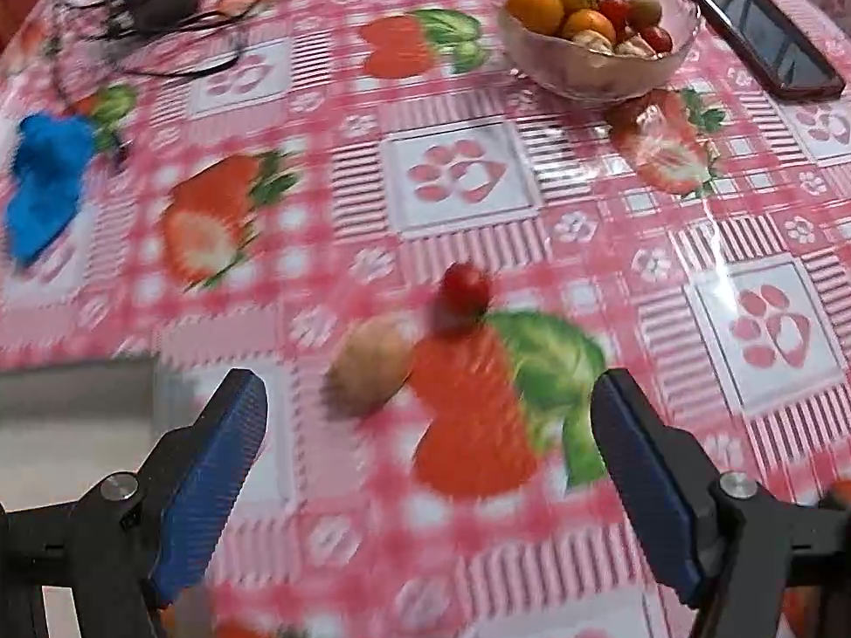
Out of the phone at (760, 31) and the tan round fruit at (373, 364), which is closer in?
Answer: tan round fruit
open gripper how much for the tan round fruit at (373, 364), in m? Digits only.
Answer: 0.029
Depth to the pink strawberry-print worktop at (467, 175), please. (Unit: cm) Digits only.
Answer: 27.2
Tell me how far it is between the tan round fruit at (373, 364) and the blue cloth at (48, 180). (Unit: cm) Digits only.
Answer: 26.4
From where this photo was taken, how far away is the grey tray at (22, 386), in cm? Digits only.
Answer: 19.6
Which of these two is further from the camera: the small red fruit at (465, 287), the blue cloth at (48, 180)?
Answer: blue cloth
